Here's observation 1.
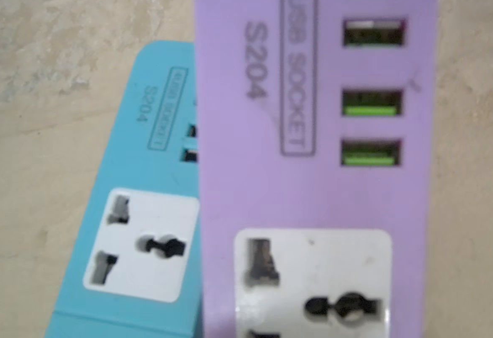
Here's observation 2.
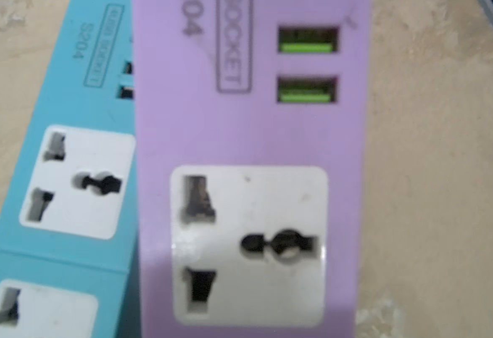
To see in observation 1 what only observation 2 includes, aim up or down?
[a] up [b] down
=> [b]
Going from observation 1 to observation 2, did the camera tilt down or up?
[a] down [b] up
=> [a]
